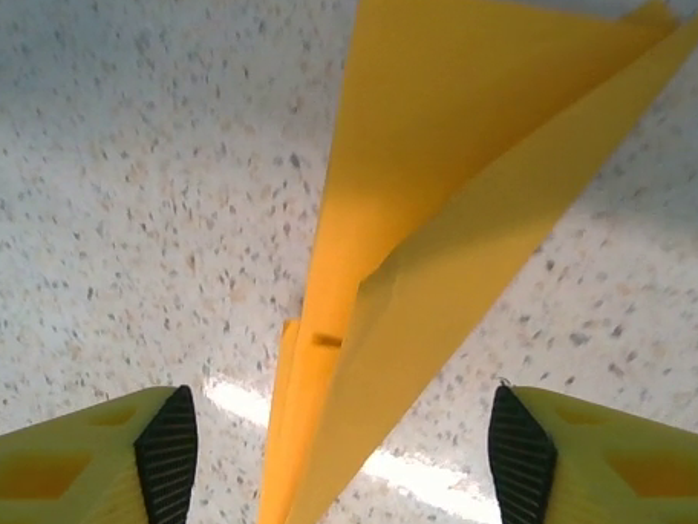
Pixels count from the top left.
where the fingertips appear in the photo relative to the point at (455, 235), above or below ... below
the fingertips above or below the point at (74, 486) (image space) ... above
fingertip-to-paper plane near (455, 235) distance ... 7.5cm
